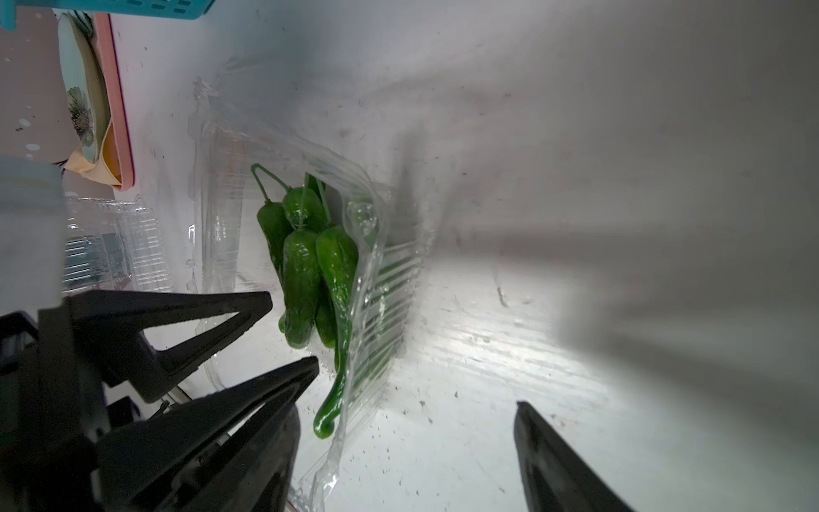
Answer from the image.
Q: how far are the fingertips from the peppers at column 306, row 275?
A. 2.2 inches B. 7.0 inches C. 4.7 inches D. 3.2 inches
D
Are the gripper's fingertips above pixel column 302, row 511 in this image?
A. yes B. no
A
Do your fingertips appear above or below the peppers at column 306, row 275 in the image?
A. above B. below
B
